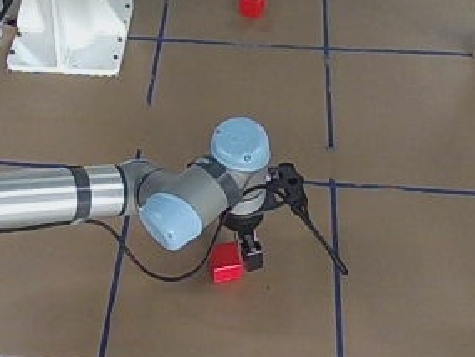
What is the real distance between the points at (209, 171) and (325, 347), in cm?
42.0
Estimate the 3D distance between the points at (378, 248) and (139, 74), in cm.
66.0
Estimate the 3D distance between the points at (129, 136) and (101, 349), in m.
0.468
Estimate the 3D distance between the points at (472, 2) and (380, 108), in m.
0.464
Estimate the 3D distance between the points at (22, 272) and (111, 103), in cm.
43.3
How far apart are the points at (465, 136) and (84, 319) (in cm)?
86.3
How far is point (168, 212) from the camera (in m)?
0.777
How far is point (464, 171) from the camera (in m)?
1.261
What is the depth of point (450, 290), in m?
1.104
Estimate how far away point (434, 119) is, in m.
1.341
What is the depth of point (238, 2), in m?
1.555
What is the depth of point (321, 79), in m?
1.404
